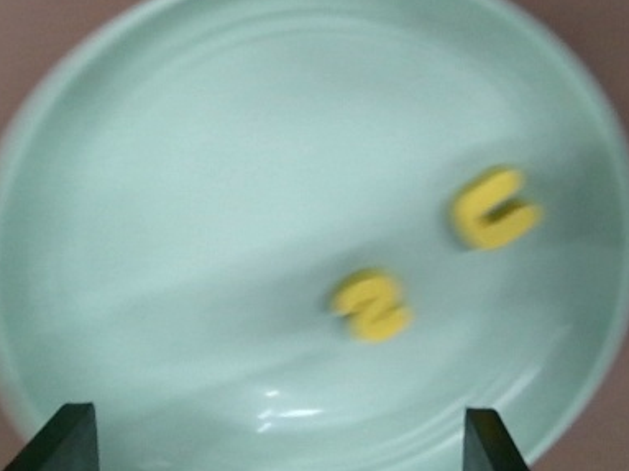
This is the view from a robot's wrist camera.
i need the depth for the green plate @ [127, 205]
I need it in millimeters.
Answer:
197mm.
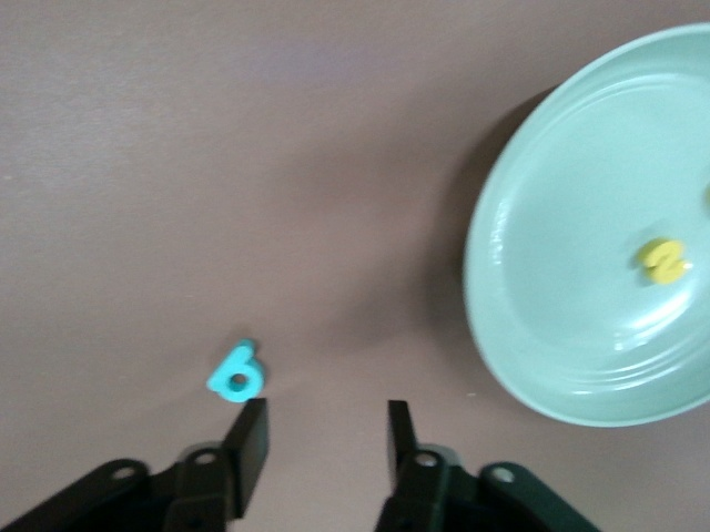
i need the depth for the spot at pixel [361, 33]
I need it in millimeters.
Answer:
185mm.
